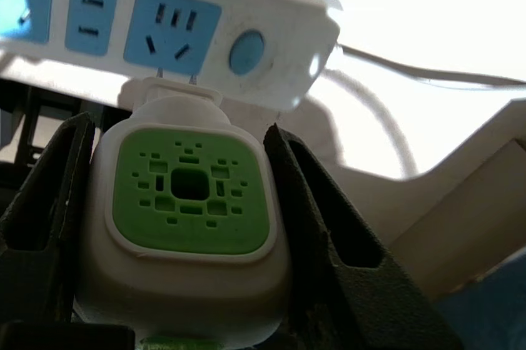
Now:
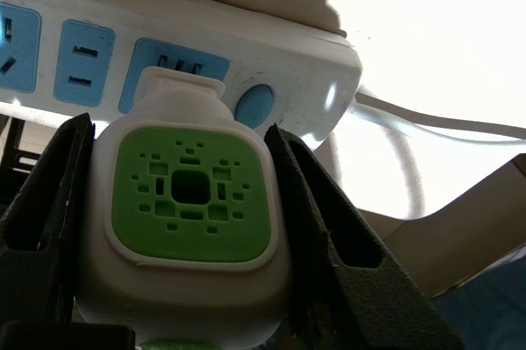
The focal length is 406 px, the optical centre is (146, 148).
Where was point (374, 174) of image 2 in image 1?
[367, 129]
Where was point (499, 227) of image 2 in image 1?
[516, 220]
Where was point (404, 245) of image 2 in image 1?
[419, 241]
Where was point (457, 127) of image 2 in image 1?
[443, 78]
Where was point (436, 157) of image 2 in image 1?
[425, 110]
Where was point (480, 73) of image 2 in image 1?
[460, 22]
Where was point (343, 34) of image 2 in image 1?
out of view
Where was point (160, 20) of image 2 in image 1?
out of view
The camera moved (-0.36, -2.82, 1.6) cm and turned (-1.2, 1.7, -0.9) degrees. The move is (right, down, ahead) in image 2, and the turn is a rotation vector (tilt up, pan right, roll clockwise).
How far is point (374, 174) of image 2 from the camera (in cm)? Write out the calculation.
Same point in image 1: (367, 129)
Lens distortion: small
Corrected for the turn = (367, 129) rotated by (1.2, -1.7, 0.9) degrees = (352, 124)
Disparity in y = 124 - 174 = -50 px
Pixels from centre = 124 - 148 = -24 px
Depth = (focal length * move down - pixels from centre * move ahead) / disparity = (406 * (-2.82) - (-24) * 1.6) / (-50) = (-1144.92 - (-38.4)) / (-50) = -1106.52 / (-50) = 22.1 cm
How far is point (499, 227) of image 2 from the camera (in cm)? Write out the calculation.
Same point in image 1: (516, 220)
Lens distortion: small
Corrected for the turn = (516, 220) rotated by (1.2, -1.7, 0.9) degrees = (492, 215)
Disparity in y = 215 - 227 = -12 px
Pixels from centre = 215 - 148 = 67 px
Depth = (focal length * move down - pixels from centre * move ahead) / disparity = (406 * (-2.82) - 67 * 1.6) / (-12) = (-1144.92 - 107.2) / (-12) = -1252.12 / (-12) = 104.3 cm
